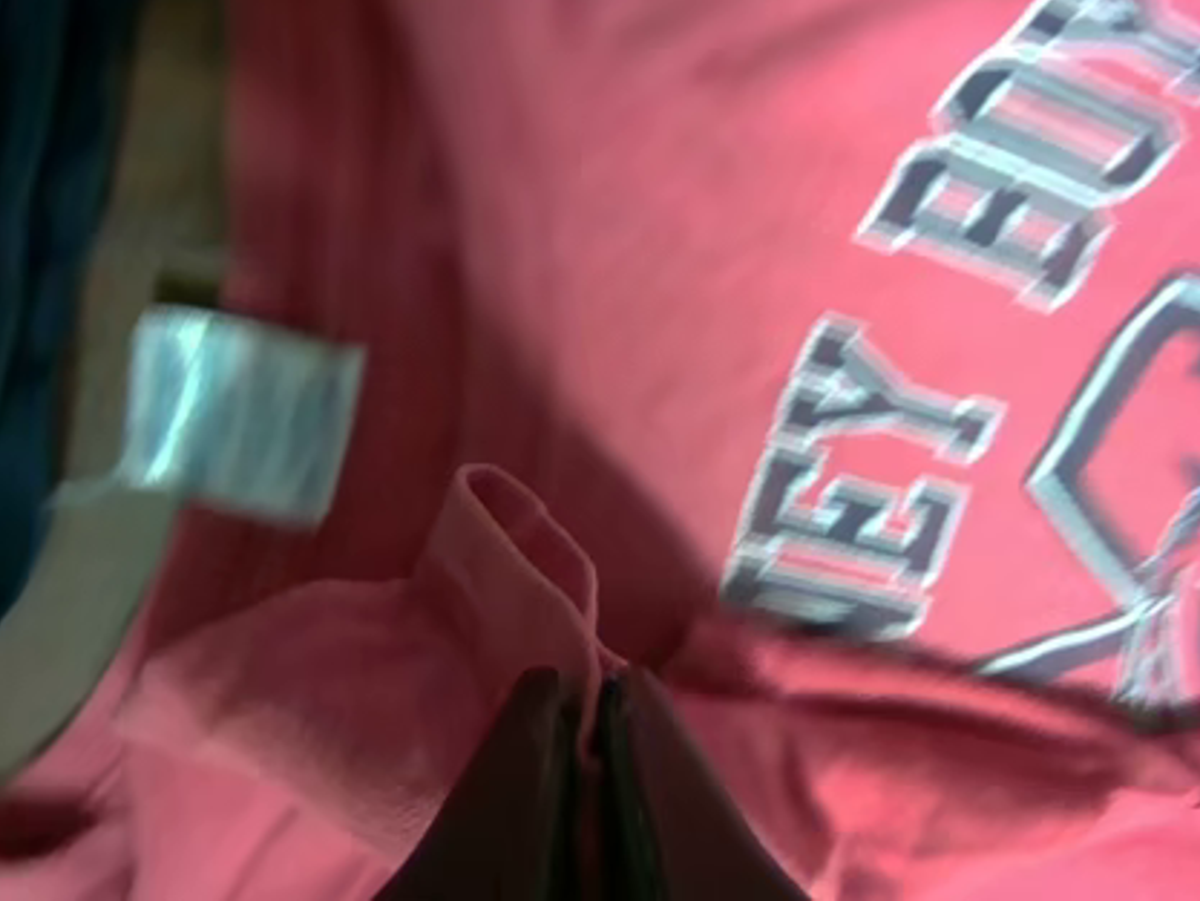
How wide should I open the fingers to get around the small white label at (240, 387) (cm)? 3.6 centimeters.
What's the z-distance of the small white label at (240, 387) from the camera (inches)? 6.2 inches.
